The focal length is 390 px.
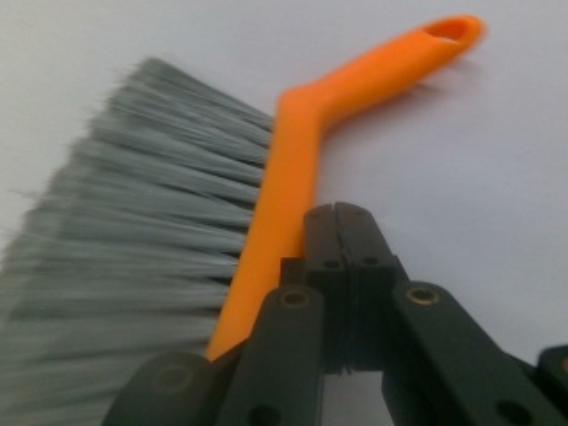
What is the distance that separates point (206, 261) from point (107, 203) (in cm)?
3.3

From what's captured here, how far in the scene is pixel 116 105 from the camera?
0.470ft

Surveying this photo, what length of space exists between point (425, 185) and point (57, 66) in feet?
0.506

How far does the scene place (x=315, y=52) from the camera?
179 mm

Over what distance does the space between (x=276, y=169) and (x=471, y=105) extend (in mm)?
106

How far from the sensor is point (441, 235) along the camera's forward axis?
0.429 feet

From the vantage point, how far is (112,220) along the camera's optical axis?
0.106m

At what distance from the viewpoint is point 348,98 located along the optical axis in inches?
5.78

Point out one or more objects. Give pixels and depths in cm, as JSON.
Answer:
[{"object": "brush", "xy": [306, 149], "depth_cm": 12.4}]

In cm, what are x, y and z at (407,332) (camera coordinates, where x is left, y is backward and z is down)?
(-2.0, -6.3, 2.0)

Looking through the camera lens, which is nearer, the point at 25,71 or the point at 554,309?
the point at 554,309

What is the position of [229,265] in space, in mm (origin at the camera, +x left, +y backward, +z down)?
(15, -107, 14)

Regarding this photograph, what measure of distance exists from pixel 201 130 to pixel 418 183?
3.24 inches

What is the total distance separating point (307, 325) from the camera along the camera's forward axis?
0.209 feet

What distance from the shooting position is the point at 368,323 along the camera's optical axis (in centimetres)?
7.8

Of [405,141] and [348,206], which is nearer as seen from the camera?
[348,206]

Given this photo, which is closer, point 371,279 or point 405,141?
point 371,279

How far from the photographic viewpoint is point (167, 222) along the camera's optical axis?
11.1 centimetres
